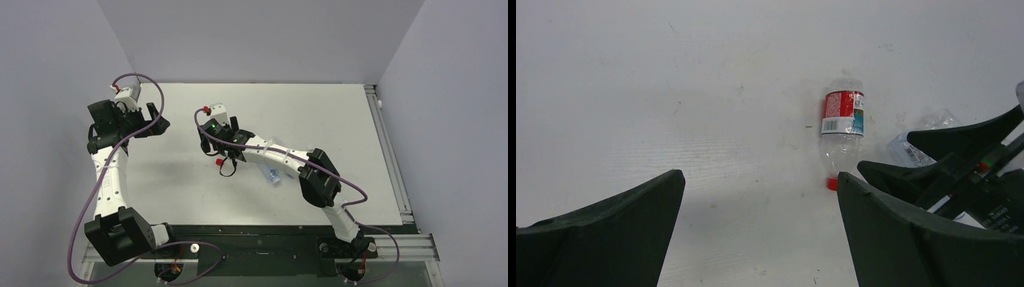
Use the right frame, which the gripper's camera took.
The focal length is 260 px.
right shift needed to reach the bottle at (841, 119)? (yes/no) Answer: yes
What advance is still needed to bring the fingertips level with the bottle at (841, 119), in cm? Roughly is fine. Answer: 20 cm
